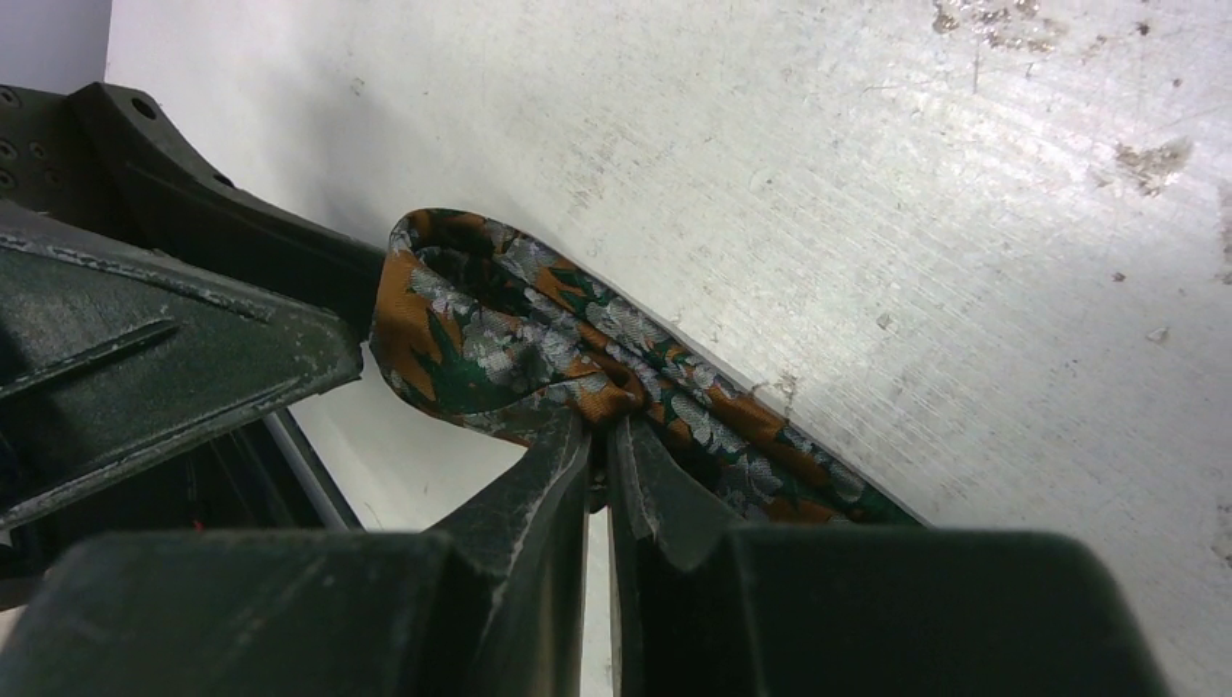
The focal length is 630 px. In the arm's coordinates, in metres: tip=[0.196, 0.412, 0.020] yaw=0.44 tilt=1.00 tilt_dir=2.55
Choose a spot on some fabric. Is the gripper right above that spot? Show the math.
Fabric: at (510, 340)
Where the gripper would land: (627, 418)
Gap right in the image ≈ -0.016 m
Gap up in the image ≈ 0.020 m
Image right, in the arm's axes = (cos(yaw), sin(yaw)) = (cos(0.44), sin(0.44)) = (0.905, 0.426)
Image up, in the arm's axes = (-sin(yaw), cos(yaw)) = (-0.426, 0.905)
Move = gap right × image right + gap up × image up = -0.016 × (0.905, 0.426) + 0.020 × (-0.426, 0.905) = (-0.023, 0.011) m
Goal = tip + move = (0.196, 0.412) + (-0.023, 0.011) = (0.173, 0.423) m
Length of the move = √((-0.023)² + 0.011²) = 0.025 m
Lined up (within 0.02 m)? 0.025 ≥ 0.02, so no
